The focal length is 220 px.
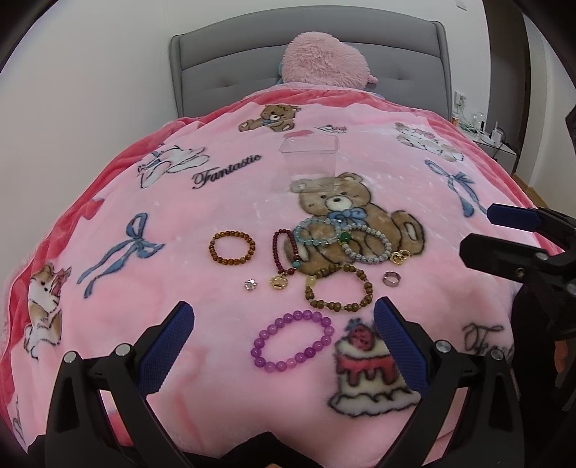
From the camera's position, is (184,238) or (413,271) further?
(184,238)

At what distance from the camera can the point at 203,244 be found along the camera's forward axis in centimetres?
29.8

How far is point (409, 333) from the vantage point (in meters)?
0.074

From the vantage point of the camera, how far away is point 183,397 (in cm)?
15.1

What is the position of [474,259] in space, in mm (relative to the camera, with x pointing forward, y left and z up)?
(81, -96, -9)

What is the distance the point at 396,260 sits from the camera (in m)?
0.245

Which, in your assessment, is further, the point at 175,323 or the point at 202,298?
the point at 202,298

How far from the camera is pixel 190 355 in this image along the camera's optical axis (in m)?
0.182

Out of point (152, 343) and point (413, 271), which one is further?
point (413, 271)

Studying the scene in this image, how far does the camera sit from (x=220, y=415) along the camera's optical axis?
141 millimetres

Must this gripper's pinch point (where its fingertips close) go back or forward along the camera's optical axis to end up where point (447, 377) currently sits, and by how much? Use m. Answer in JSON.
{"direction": "back", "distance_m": 0.085}

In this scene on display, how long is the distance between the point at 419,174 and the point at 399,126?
1.156 feet

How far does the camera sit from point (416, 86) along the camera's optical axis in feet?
2.505

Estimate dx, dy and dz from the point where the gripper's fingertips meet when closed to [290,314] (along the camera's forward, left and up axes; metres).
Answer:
(0.075, -0.005, -0.034)

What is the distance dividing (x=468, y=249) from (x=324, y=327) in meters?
0.147

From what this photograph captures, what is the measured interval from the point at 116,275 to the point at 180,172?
287 millimetres

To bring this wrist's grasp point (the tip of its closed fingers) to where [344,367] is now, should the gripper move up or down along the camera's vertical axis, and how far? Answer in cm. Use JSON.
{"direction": "down", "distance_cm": 7.4}

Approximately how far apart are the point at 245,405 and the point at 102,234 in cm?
41.5

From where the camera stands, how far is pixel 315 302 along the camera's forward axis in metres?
0.214

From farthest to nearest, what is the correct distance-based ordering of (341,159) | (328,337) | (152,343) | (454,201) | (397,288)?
(341,159), (454,201), (397,288), (328,337), (152,343)

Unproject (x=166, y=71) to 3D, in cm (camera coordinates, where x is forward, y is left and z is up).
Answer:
(84.4, 68.2, 98.2)

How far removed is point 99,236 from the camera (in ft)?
1.092

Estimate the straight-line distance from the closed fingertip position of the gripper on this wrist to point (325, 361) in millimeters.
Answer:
89

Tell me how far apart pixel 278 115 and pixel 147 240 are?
0.595 m

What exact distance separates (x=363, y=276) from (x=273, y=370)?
13.3 cm

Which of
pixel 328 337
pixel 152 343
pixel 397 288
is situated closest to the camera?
pixel 152 343

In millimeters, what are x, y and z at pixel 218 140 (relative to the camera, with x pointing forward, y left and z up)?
(576, 194, 297)
